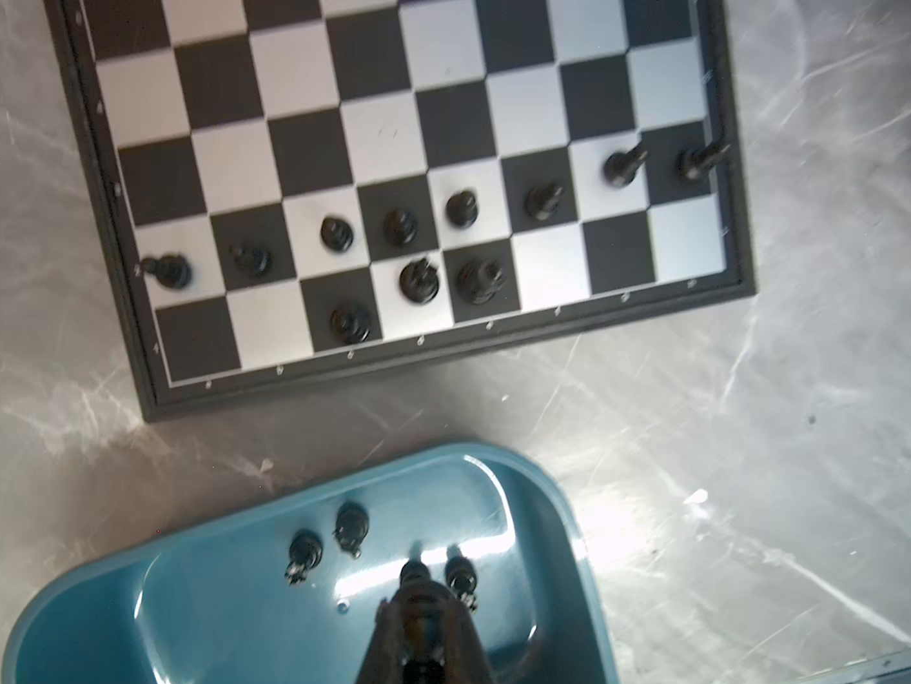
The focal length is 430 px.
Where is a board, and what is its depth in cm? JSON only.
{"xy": [265, 117], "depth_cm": 20.5}
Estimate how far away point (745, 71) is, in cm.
23.7
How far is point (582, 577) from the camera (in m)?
0.183
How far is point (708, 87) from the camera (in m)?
0.216
